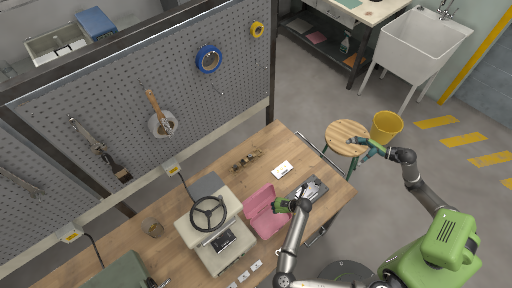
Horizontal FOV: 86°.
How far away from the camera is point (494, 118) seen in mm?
2908

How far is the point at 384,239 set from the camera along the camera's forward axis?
2298 millimetres

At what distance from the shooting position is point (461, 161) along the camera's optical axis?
2.675 meters

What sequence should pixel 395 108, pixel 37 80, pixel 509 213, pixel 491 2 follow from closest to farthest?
pixel 37 80
pixel 491 2
pixel 509 213
pixel 395 108

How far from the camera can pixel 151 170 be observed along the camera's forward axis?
141.0 cm

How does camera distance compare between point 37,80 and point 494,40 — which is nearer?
point 37,80

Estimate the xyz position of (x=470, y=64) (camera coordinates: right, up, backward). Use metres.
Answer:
(2.031, 0.753, -2.597)

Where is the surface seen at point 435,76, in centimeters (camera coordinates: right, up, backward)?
(182.8, 68.7, -279.3)

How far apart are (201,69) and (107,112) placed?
385 mm

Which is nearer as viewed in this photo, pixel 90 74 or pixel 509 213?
pixel 90 74

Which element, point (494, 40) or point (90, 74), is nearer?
point (90, 74)

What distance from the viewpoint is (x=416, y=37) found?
272.8 cm

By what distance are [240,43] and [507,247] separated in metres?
2.680

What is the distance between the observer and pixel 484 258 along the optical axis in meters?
2.193

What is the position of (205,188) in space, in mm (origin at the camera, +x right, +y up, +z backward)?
(-303, -267, -1646)

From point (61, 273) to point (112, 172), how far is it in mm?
686

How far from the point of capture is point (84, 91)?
2.920 ft

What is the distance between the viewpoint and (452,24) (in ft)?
8.123

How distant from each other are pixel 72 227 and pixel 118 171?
378mm

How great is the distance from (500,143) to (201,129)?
120.85 inches

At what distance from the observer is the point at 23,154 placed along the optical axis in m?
0.896

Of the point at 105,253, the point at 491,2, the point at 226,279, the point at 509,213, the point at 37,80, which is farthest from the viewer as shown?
the point at 509,213

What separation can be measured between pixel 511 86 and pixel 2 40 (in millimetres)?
4511
